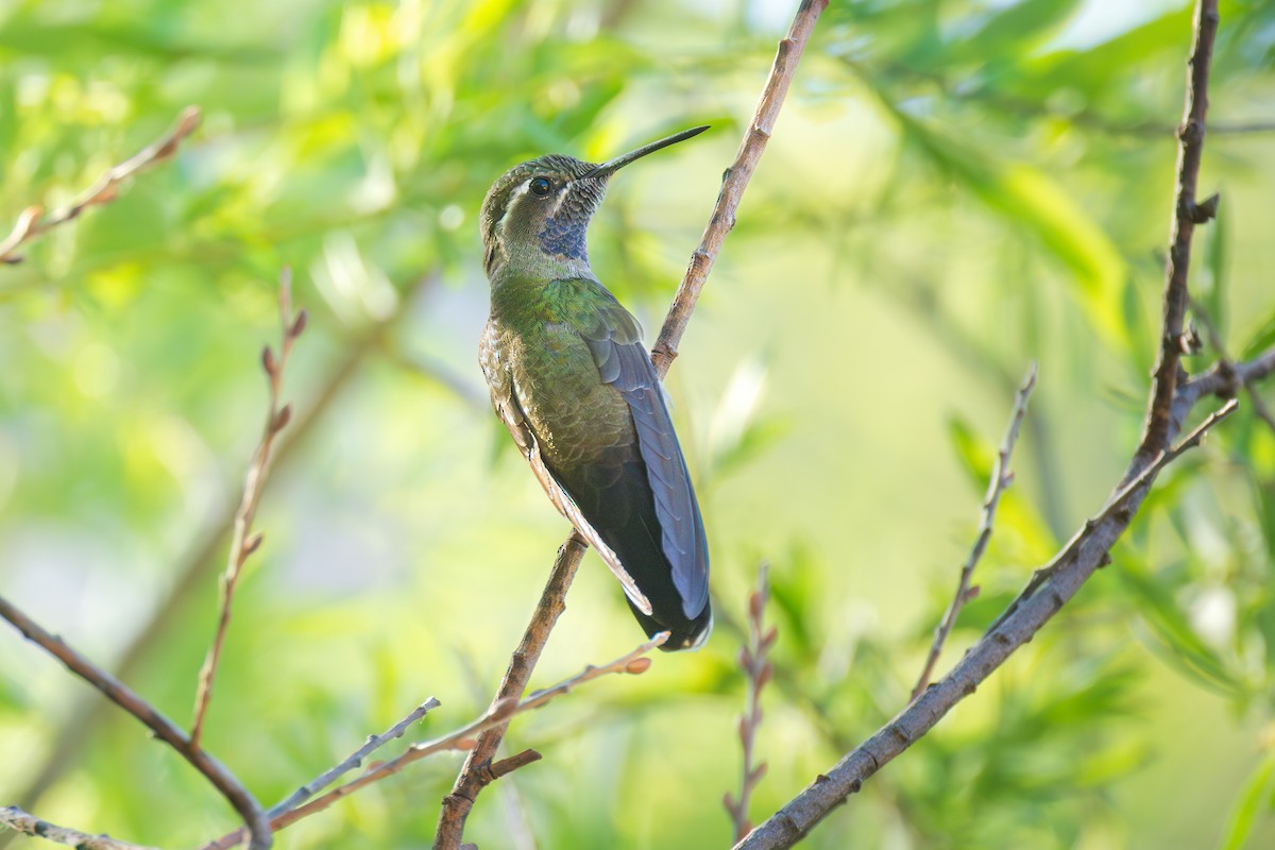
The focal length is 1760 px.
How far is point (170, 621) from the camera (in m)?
0.57
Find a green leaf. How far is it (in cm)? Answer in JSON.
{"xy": [1040, 221], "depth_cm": 42.5}
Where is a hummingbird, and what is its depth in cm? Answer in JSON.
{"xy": [589, 394], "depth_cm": 38.3}
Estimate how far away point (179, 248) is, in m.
0.44
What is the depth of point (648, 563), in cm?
35.3
